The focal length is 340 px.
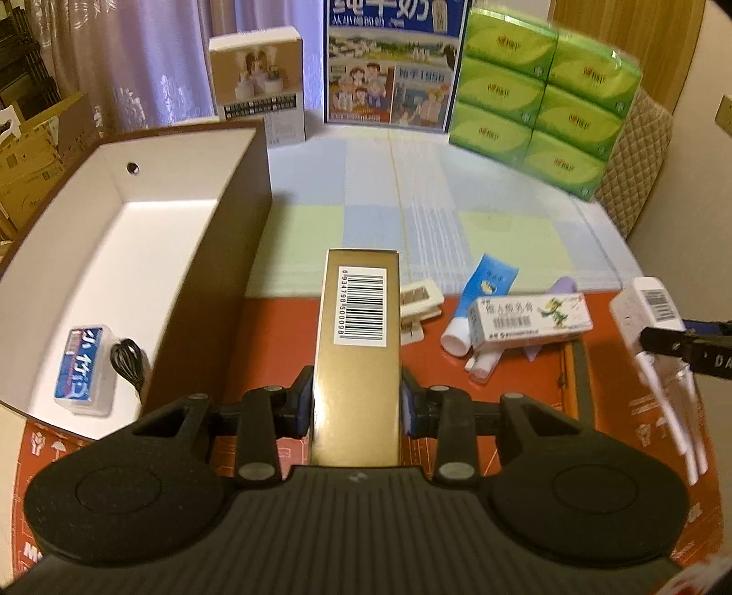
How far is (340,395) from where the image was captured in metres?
0.13

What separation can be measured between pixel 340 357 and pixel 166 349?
10.9cm

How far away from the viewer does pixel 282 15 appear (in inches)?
40.52

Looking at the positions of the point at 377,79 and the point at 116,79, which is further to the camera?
the point at 116,79

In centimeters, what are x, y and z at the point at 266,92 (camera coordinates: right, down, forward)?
(-13.6, -29.2, 43.1)

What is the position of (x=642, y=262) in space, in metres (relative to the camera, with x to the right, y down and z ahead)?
(0.894, -0.086, 0.791)

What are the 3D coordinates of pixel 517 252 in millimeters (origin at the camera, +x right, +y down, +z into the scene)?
(199, -46, 390)

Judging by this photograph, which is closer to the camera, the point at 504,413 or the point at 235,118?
the point at 504,413

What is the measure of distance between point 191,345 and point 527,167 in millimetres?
543

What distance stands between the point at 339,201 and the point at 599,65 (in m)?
0.43

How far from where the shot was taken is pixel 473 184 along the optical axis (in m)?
0.47

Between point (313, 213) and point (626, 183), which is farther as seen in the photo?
point (626, 183)

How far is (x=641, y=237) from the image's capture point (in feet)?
2.57

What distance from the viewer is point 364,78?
1.631 feet

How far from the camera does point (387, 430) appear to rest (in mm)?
119

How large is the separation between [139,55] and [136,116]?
332 mm

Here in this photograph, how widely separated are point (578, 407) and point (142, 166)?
1.879 ft

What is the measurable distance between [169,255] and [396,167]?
1.124ft

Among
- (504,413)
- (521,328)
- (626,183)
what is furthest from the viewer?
(626,183)

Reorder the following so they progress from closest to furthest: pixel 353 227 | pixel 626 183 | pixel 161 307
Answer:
pixel 161 307
pixel 353 227
pixel 626 183

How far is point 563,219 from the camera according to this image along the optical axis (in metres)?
0.44

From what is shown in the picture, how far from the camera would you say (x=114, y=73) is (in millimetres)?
1033

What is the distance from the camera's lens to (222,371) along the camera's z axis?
0.27 m
